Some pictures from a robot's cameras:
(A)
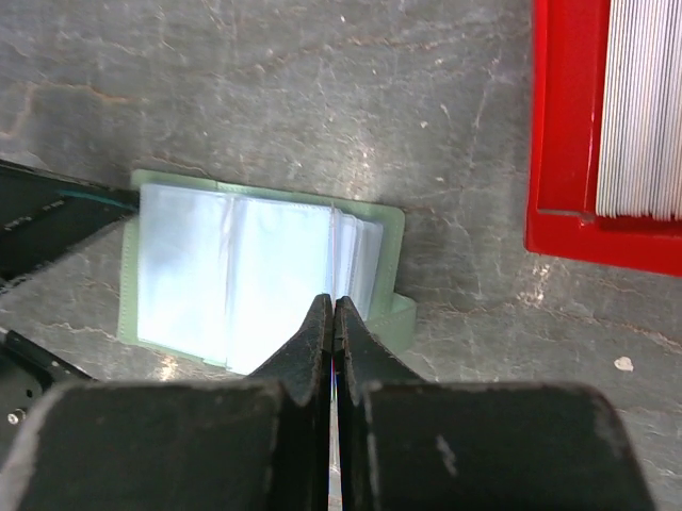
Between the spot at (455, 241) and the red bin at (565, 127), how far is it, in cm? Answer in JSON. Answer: {"result_cm": 6.9}
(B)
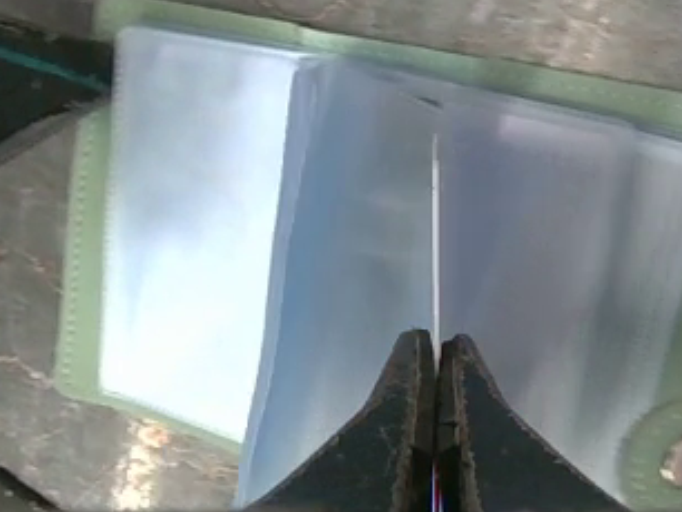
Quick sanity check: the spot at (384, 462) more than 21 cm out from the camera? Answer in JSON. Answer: {"result": false}
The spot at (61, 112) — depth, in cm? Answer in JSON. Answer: {"result_cm": 21.3}
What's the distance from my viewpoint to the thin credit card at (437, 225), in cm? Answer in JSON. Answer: {"result_cm": 18.5}
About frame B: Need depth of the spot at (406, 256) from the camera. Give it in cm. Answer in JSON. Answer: {"result_cm": 18.9}
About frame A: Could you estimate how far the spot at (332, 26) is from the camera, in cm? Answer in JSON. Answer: {"result_cm": 19.6}
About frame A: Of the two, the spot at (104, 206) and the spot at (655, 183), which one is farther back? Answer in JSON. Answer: {"result": "spot at (104, 206)"}
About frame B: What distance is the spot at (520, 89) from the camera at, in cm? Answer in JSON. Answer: {"result_cm": 17.6}
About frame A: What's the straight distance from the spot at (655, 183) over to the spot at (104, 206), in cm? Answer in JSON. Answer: {"result_cm": 24.4}
